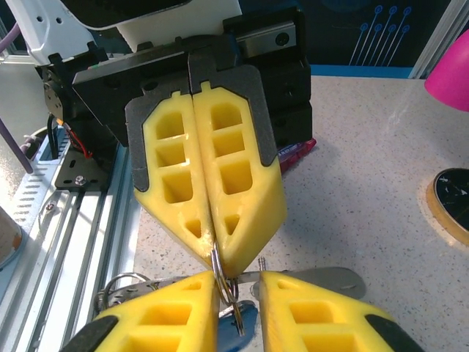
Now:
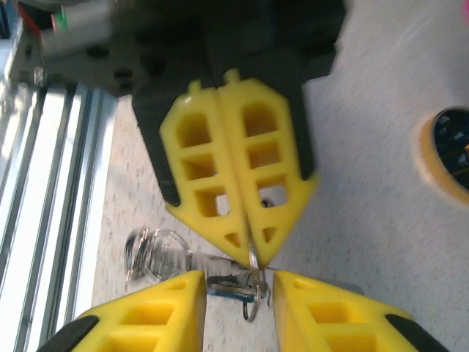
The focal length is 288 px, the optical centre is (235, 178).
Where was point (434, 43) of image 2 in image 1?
[414, 121]
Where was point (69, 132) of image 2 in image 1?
[101, 224]
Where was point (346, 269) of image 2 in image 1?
hidden
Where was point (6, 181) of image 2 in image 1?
[43, 273]
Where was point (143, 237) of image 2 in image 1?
hidden
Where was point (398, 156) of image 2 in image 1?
[409, 218]
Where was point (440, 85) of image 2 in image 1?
[431, 153]
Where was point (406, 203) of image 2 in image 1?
[431, 263]
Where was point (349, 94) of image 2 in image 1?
[349, 170]
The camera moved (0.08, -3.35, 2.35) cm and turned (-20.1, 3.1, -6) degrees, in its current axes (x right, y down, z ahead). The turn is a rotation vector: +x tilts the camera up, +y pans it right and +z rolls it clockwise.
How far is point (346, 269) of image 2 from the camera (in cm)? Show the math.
Same point in image 1: hidden, so can't triangulate
Depth by eye ≈ 32.6 cm
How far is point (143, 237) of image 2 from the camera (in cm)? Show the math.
Same point in image 1: hidden, so can't triangulate
Depth by eye ≈ 29.6 cm
